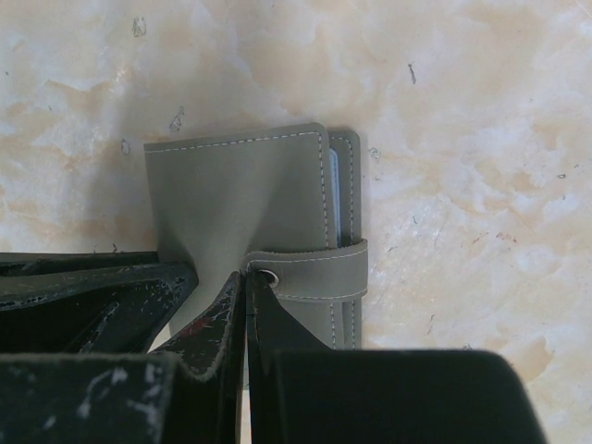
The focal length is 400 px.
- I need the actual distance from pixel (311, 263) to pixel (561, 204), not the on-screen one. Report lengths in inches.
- About 3.8 in
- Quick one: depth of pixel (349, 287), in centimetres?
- About 15.5 cm
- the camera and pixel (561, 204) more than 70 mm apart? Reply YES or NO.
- YES
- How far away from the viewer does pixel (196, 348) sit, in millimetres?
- About 78 mm
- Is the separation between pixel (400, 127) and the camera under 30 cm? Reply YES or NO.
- YES
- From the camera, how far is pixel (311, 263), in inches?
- About 5.9 in
